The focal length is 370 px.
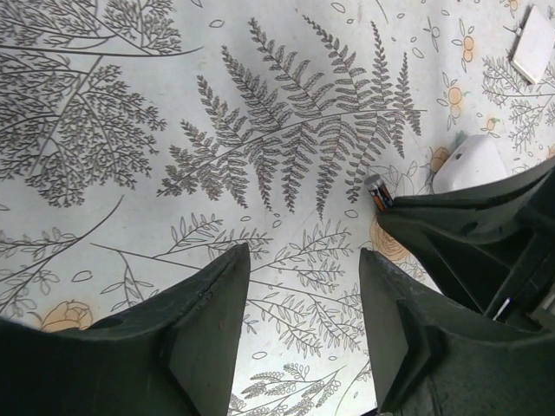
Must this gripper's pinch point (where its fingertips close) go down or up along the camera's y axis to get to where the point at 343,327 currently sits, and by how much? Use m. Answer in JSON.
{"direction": "down", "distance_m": 0.049}

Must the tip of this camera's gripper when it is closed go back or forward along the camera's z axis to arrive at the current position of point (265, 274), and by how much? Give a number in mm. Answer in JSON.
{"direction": "forward", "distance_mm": 40}

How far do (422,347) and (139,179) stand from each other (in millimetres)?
132

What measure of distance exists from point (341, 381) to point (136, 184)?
6.27 inches

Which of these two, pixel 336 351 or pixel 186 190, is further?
pixel 336 351

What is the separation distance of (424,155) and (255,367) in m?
0.159

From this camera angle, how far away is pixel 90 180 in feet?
0.500

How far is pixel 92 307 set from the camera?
0.157m

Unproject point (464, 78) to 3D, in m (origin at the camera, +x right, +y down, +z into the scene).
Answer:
(0.124, -0.086, 0.237)

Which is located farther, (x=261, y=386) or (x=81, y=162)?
(x=261, y=386)

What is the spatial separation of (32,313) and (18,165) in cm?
5.6

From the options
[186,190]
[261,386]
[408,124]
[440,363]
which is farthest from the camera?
[408,124]

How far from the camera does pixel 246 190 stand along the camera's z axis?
18.0cm

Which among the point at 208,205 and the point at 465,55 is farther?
the point at 465,55

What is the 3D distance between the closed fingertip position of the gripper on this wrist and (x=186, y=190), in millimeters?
61

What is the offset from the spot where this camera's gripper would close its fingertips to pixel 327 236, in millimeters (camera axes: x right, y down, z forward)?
(16, -5, 54)

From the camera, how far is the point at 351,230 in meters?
0.209

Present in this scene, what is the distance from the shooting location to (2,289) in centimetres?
14.4

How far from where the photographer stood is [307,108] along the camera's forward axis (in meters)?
0.190

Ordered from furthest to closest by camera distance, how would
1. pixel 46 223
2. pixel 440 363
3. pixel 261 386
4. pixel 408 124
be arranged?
pixel 408 124 > pixel 261 386 > pixel 46 223 > pixel 440 363

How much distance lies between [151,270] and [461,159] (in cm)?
18.6

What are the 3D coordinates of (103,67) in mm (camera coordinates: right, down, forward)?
(-67, -55, 151)

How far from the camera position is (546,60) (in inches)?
10.41

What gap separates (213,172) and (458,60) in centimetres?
17.7

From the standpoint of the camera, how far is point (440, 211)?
168 millimetres

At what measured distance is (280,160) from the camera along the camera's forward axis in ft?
0.611

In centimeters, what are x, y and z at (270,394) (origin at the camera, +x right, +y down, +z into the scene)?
(-0.3, 9.9, 19.7)
